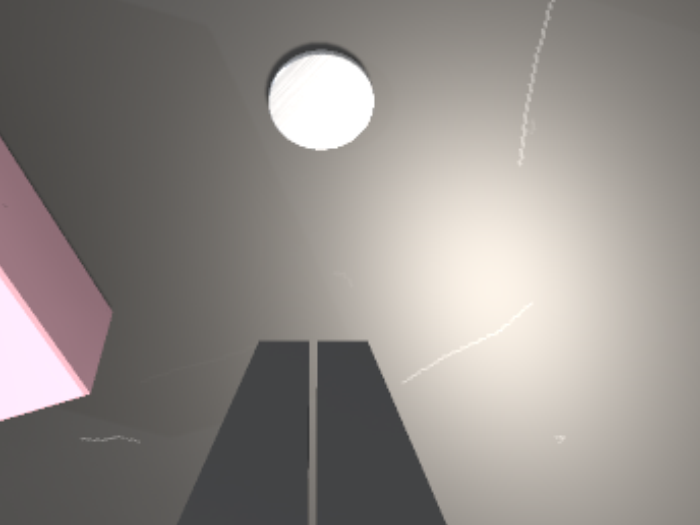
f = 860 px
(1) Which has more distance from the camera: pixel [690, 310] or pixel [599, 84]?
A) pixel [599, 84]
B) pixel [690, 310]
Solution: B
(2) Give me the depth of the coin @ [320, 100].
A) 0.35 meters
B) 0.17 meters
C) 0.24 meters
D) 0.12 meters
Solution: B
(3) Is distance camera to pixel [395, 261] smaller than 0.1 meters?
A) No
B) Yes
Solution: A
